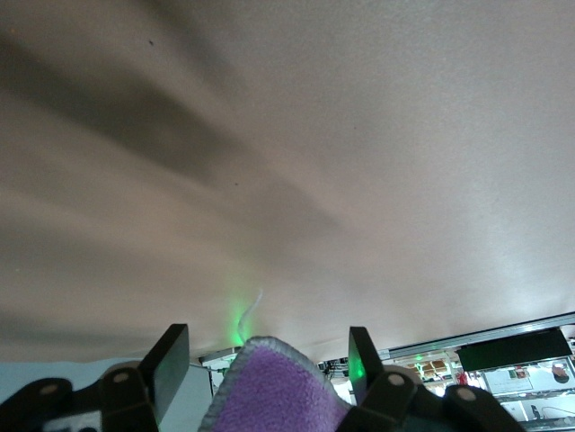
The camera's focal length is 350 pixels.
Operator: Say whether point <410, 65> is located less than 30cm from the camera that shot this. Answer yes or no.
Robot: yes
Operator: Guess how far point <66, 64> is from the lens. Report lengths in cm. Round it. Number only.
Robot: 15
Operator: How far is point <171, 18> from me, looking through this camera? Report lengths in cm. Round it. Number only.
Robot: 14
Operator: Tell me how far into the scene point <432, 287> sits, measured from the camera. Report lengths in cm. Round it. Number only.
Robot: 60
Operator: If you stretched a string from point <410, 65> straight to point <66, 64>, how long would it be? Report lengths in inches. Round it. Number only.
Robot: 6
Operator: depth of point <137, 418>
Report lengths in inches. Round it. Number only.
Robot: 3
